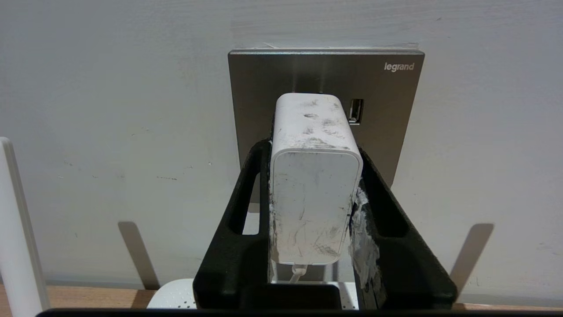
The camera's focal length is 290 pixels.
The adapter at [315, 194] is approximately twenty-nine millimetres in width.
In camera coordinates, the adapter at [315, 194] has a depth of ninety-eight millimetres.
Judging by eye, the wall socket at [386, 93] is one hundred twenty-eight millimetres from the camera.
The overall length of the adapter at [315, 194] works out to seventy millimetres.
